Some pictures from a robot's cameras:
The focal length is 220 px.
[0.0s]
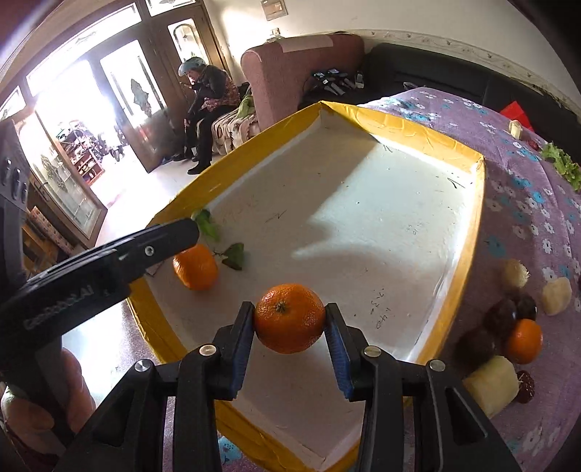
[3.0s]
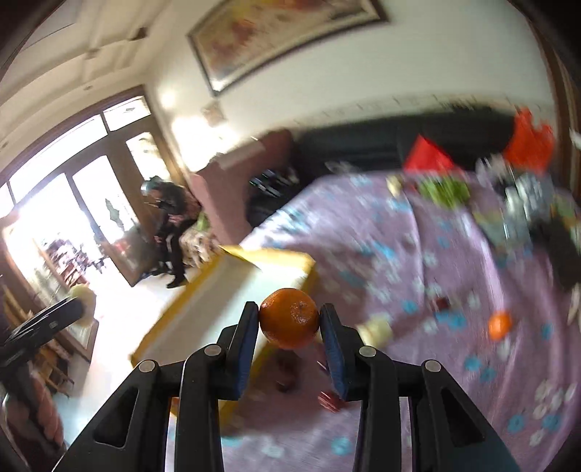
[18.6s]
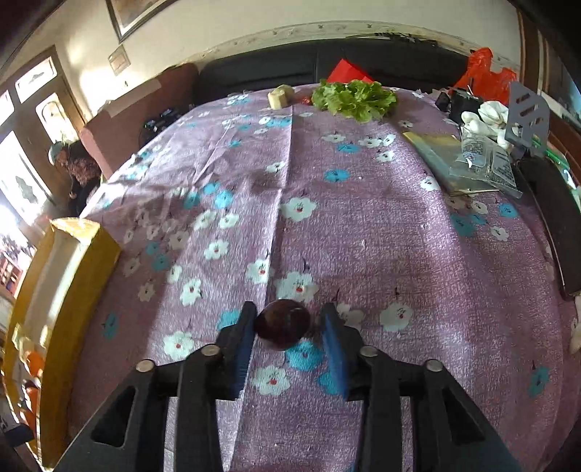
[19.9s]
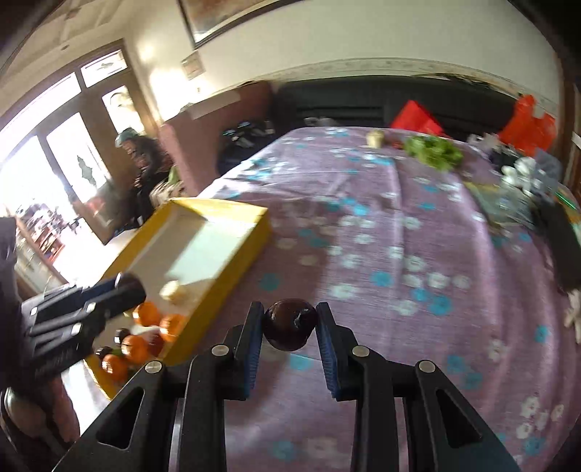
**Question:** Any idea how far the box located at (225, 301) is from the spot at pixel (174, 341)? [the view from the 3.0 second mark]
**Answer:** 4.9 inches

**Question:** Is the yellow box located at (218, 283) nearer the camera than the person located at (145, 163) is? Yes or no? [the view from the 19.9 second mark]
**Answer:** yes

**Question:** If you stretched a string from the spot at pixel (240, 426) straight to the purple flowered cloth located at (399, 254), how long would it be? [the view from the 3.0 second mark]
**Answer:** 13.7 inches

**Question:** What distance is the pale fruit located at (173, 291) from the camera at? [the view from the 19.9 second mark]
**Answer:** 10.1 inches

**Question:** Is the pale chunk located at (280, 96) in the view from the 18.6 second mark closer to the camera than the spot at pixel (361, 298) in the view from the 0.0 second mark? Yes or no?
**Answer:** no

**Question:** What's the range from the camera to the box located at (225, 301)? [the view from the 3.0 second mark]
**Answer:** 15.5 inches

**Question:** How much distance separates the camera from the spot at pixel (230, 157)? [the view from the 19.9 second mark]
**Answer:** 49.6 inches

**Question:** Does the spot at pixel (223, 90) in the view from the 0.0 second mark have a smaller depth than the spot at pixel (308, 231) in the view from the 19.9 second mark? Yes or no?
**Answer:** no

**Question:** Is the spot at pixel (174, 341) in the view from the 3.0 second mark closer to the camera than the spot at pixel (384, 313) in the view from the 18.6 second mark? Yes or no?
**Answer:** no

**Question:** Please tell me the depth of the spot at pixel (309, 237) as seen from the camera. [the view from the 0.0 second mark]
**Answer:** 7.0 inches

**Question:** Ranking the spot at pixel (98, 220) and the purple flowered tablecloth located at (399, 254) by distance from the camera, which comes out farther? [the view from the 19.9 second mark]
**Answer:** the spot at pixel (98, 220)

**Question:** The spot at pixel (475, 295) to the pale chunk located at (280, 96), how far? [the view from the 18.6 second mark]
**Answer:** 14.9 inches

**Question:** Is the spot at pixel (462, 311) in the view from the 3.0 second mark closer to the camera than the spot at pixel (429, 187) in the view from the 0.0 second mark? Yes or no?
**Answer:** no

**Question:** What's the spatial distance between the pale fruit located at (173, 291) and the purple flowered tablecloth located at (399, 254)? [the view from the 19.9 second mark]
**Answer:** 11.1 inches

